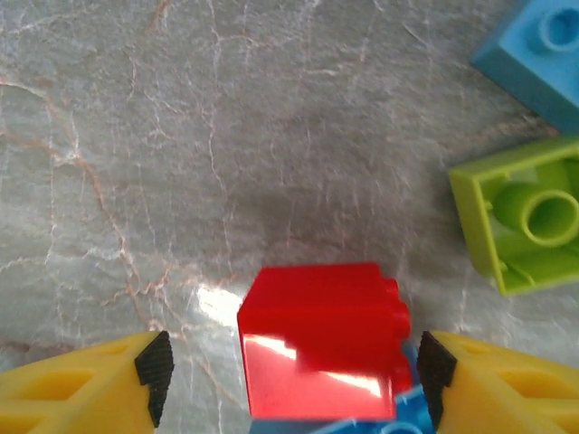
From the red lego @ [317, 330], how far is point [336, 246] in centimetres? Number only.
3.3
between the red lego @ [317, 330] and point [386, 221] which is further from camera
point [386, 221]
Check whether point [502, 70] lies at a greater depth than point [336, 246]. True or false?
False.
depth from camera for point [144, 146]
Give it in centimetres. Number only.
11.4
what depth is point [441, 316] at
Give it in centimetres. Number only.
11.5
